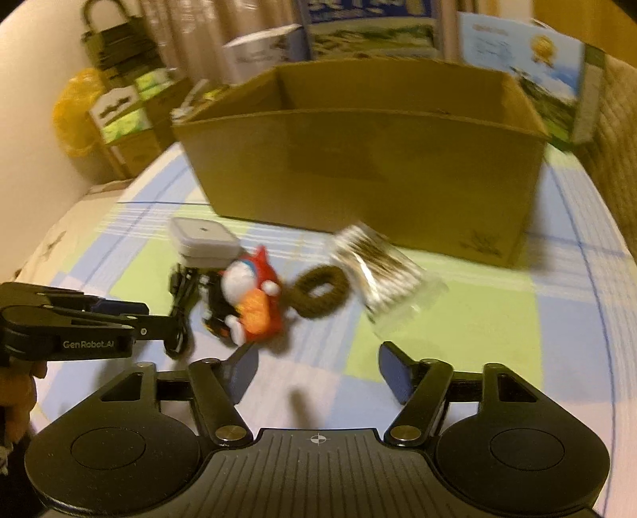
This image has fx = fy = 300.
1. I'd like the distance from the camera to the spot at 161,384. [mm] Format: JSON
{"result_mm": 78}
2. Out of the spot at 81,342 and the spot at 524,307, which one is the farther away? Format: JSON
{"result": "spot at 524,307"}
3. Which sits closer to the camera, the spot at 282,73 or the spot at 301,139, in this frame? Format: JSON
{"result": "spot at 301,139"}
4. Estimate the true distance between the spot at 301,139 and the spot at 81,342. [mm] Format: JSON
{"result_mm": 201}
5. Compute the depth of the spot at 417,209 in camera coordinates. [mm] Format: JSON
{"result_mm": 221}
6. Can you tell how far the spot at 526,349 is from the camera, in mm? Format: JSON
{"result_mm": 176}
